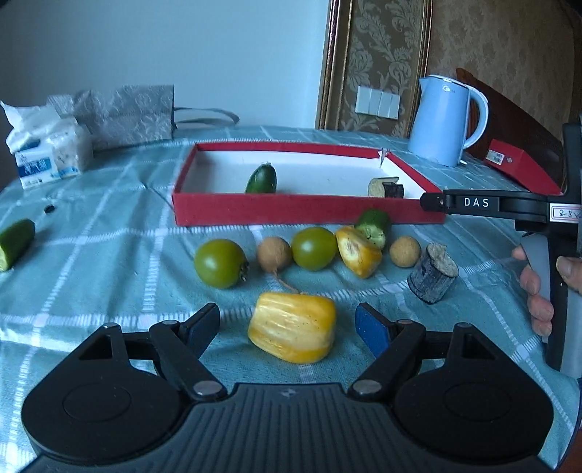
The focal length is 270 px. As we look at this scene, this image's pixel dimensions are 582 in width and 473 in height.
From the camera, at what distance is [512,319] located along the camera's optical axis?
17.3cm

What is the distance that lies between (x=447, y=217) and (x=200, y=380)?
1.198 feet

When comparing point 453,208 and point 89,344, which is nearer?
point 89,344

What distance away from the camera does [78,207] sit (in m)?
0.256

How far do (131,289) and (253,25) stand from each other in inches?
31.44

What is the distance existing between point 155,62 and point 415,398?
0.878m

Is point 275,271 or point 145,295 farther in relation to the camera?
point 275,271

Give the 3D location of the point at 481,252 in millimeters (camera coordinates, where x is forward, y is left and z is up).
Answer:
(263, -229, -12)

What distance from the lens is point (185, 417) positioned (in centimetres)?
4.9

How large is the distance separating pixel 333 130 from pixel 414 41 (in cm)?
48.9

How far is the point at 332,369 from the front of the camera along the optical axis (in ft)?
0.460

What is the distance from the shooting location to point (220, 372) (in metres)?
0.133

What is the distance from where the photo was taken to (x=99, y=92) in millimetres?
377

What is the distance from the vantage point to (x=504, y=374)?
51mm

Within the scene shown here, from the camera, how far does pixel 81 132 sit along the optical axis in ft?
1.065

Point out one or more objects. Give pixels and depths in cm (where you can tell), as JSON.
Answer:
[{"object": "dark stump", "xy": [433, 278], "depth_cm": 18.0}, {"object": "yellow fruit chunk", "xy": [293, 338], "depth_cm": 13.6}, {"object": "tissue pack", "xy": [47, 153]}, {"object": "red tray", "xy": [306, 213], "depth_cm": 25.8}, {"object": "silver bag", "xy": [127, 113], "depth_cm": 42.5}, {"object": "cut cucumber", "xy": [15, 242]}]

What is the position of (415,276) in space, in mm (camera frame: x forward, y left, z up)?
(196, -100, -26)

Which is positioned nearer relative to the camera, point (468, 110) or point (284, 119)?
point (468, 110)
